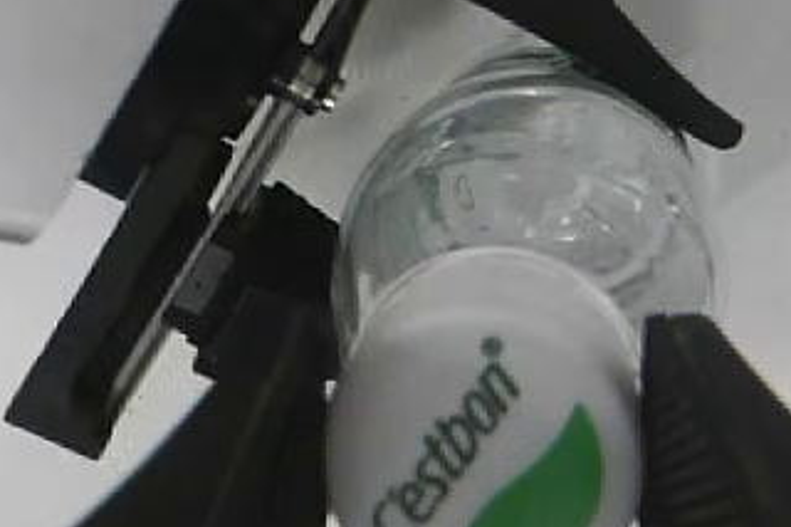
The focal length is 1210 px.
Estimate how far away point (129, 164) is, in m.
0.195
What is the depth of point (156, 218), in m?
0.204
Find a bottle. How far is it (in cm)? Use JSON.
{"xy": [525, 221], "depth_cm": 16.2}
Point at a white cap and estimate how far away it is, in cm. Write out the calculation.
Location: (485, 451)
Opposite edges: (329, 430), (638, 430)
Apparent size = 638 - 329 = 309 px
Real size ≈ 2.9 cm
Distance = focal length * real size / apparent size = 1210 * 2.9 / 309 = 11.4 cm
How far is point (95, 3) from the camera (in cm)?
12.9
